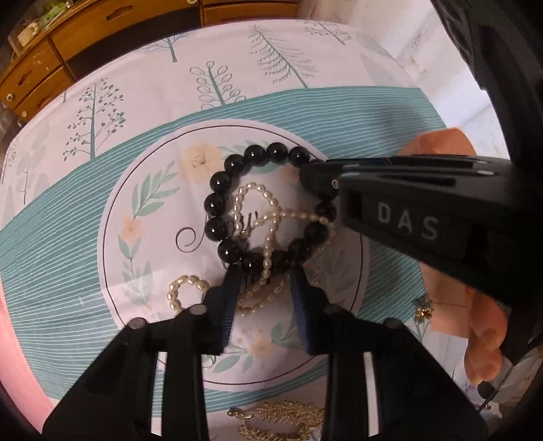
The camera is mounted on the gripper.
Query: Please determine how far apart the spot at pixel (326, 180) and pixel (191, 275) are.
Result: 10.1 centimetres
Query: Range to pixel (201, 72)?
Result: 16.3 centimetres
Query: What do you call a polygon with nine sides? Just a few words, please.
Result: a nonagon
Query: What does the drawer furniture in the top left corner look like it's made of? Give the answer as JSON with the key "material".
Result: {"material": "wood"}
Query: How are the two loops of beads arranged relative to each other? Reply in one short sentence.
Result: The string of small cream beads lies partly inside and across the ring of black beads.
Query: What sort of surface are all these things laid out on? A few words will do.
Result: a plant-patterned tabletop covering
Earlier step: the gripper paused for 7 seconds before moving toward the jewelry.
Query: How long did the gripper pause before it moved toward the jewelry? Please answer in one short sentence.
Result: It paused for 7 seconds.
